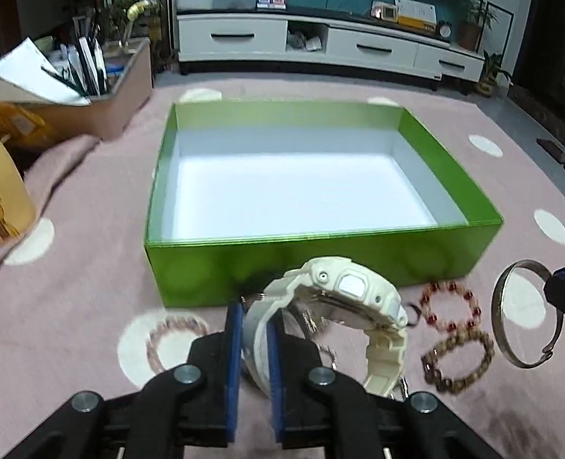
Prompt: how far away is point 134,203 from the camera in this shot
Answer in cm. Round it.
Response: 31 centimeters

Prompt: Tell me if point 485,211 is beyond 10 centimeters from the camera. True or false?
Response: true

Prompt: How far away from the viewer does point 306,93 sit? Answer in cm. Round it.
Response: 53 centimeters

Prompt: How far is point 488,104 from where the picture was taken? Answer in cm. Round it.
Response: 205 centimeters

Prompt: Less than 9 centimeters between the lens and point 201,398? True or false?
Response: true

